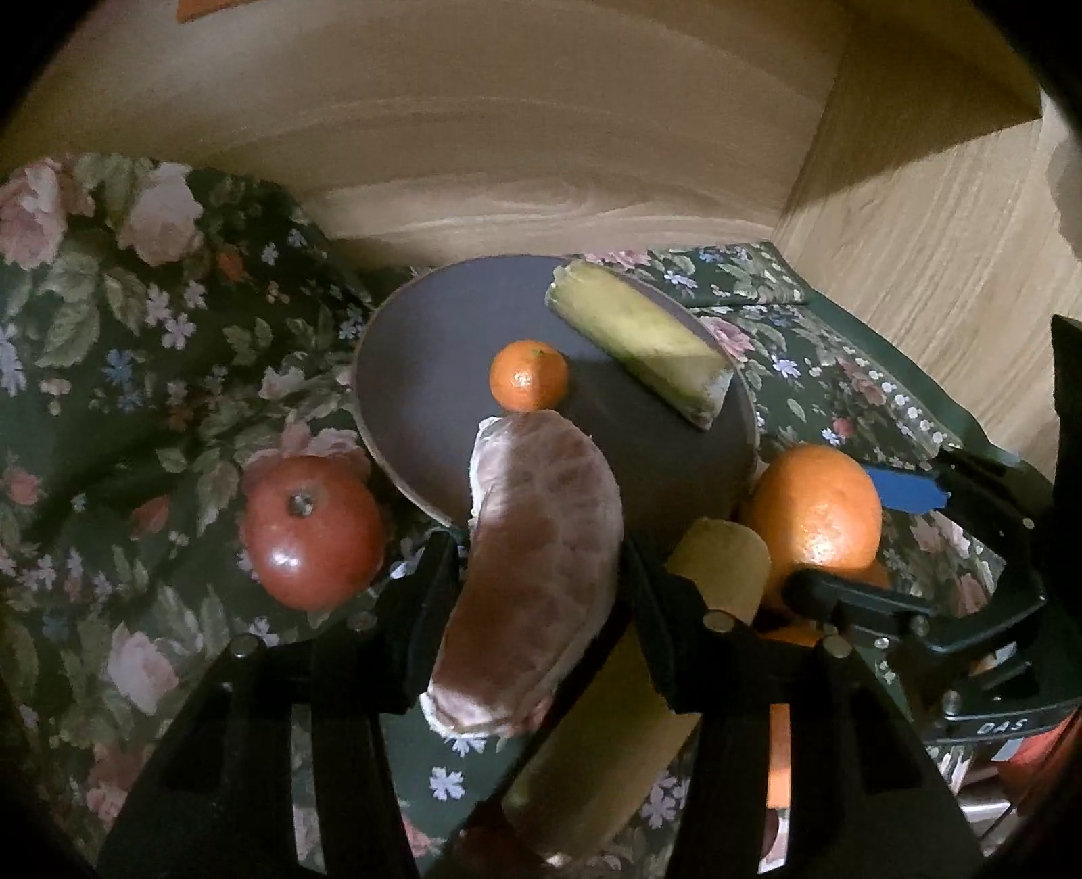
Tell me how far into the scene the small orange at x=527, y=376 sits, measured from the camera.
0.165 m
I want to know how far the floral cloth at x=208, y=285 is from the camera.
0.126 m
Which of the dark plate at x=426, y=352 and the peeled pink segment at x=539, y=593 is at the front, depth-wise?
the peeled pink segment
